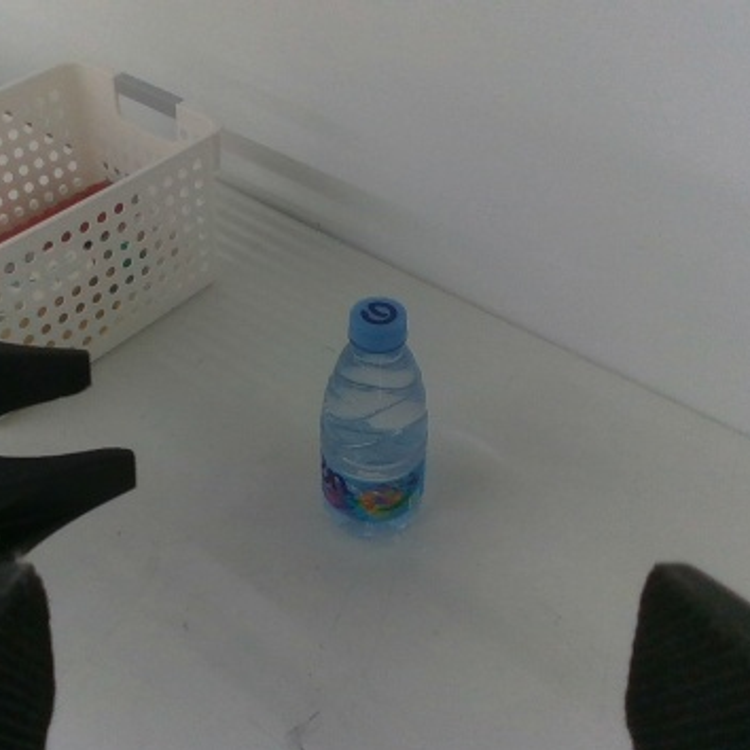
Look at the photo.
<question>Check whether the width of the bottle at (371, 424) is under 100 millimetres.</question>
<answer>yes</answer>
